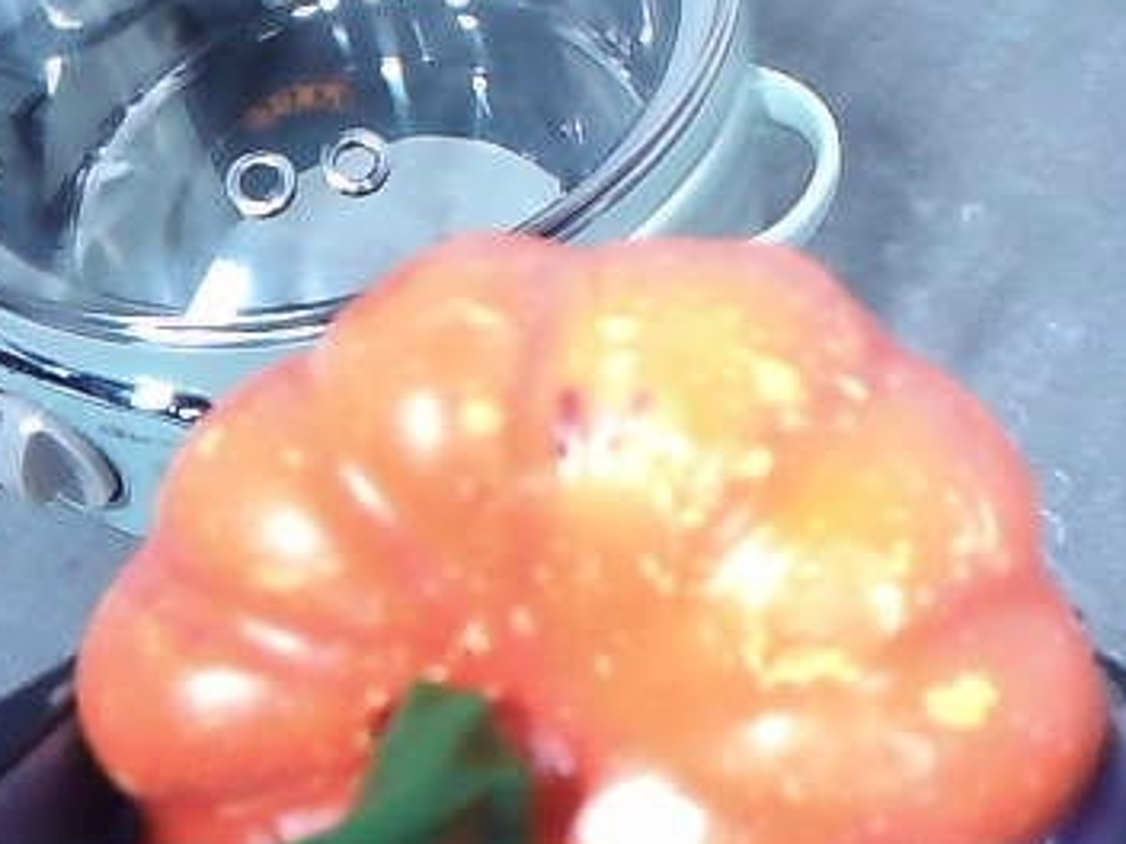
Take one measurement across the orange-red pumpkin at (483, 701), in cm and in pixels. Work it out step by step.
Physical size ≈ 7.4 cm
Opposite edges: (81, 701), (1102, 701)
Size in the image = 1102 - 81 = 1021 px
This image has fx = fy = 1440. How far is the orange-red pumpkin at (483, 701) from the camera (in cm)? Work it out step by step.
Depth = focal length * physical size / size in the image = 1440 * 7.4 / 1021 = 10.4 cm
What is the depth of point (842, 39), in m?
0.550
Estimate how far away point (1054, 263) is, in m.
0.481
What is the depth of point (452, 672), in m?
0.100
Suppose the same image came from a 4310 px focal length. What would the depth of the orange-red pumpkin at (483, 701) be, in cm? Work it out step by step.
Depth = focal length * physical size / size in the image = 4310 * 7.4 / 1021 = 31.2 cm
